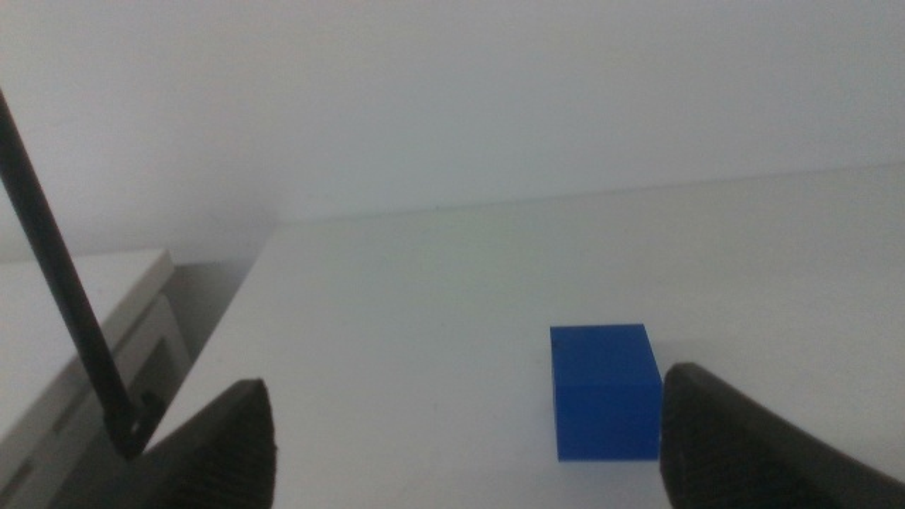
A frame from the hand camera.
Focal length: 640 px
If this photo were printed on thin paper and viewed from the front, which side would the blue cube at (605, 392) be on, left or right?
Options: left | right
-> right
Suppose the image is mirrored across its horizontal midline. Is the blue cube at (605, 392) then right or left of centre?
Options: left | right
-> right
